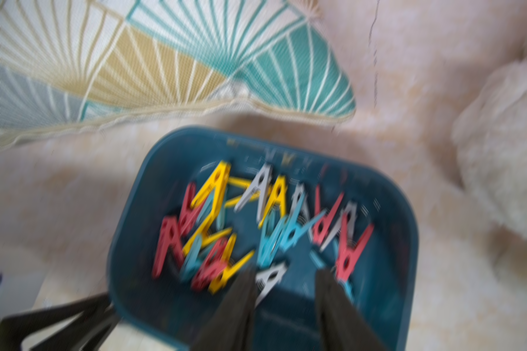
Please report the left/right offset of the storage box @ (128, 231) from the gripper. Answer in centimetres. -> 14.7 centimetres left
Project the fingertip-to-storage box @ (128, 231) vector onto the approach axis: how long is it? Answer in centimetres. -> about 7.9 centimetres
